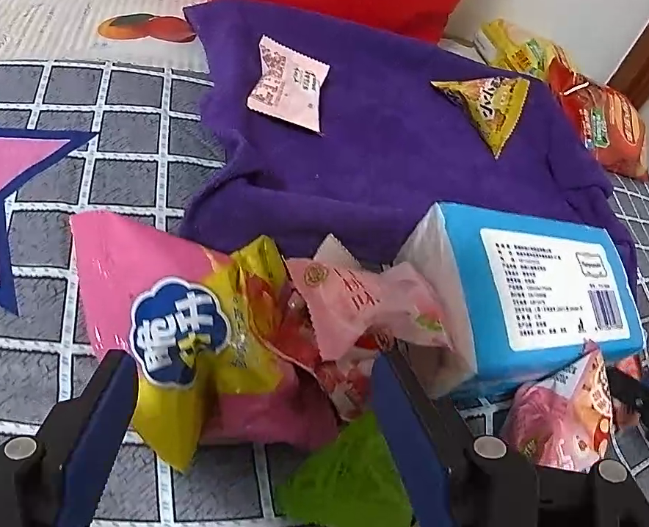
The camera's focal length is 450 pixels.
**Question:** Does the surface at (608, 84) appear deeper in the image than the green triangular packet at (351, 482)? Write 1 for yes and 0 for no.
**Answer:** 1

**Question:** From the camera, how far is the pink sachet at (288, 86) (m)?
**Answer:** I'd estimate 0.278 m.

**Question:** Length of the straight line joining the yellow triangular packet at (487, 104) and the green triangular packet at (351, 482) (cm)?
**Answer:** It's about 31.0 cm.

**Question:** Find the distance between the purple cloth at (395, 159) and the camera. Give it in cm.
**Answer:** About 30.9 cm from the camera.

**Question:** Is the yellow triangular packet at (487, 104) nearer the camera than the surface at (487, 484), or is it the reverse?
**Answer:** The surface at (487, 484) is the nearer one.

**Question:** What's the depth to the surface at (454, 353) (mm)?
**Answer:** 195 mm.

